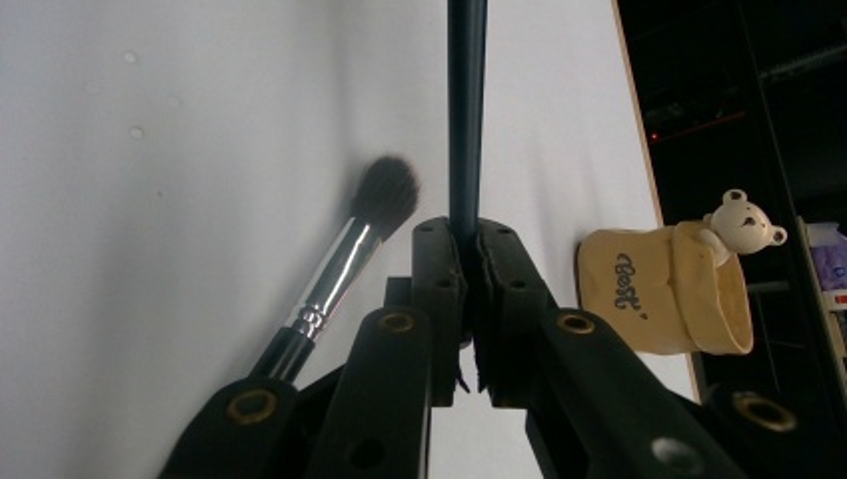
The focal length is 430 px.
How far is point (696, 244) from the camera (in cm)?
22.9
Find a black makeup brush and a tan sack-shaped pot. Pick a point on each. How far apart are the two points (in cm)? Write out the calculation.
Black makeup brush: at (386, 194), depth: about 16.4 cm
Tan sack-shaped pot: at (668, 298), depth: about 23.2 cm
Offset in the image plane: about 15.4 cm
Depth offset = 23.2 - 16.4 = 6.8 cm
Distance = sqrt(offset in the image plane^2 + depth offset^2) = sqrt(15.4^2 + 6.8^2) = 16.8 cm
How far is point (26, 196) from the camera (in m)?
0.098
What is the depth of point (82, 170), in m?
0.106
